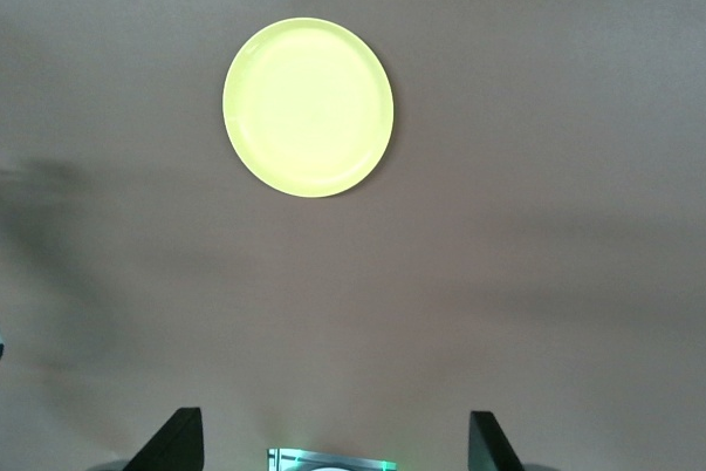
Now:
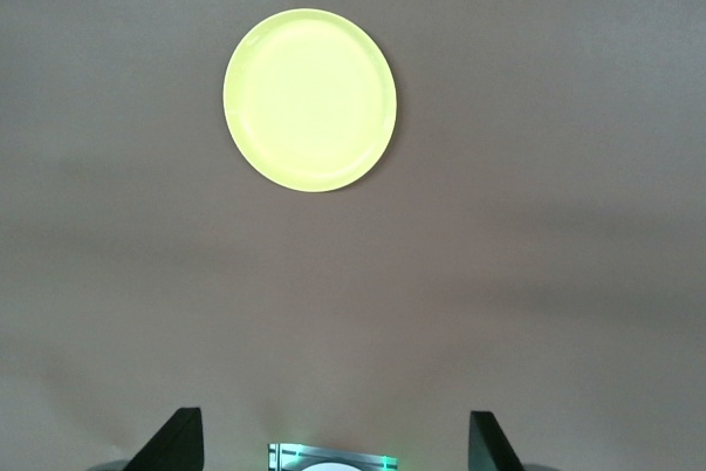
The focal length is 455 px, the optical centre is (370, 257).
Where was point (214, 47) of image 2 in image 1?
[214, 55]
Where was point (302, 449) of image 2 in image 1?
[301, 454]
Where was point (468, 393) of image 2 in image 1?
[468, 396]
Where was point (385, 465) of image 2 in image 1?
[385, 470]
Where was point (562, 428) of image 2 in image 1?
[561, 431]
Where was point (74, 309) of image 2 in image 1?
[74, 315]
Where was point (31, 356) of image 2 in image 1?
[30, 362]
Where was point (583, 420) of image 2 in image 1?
[581, 423]
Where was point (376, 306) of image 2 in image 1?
[374, 310]
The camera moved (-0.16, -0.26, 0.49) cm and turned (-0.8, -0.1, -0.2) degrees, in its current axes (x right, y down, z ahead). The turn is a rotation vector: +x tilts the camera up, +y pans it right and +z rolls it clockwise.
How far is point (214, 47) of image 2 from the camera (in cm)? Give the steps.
In image 1: (214, 55)
Lens distortion: small
With the camera's turn undone = (214, 55) rotated by (0.8, 0.1, 0.2) degrees = (215, 47)
Shift in x = 215 - 214 = 1 px, too small to triangulate
Depth: about 48.1 cm
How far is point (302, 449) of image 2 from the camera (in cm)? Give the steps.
In image 1: (301, 454)
Lens distortion: small
With the camera's turn undone = (301, 454) rotated by (0.8, 0.1, 0.2) degrees = (302, 446)
Shift in y = 446 - 449 = -3 px, too small to triangulate
Depth: about 67.1 cm
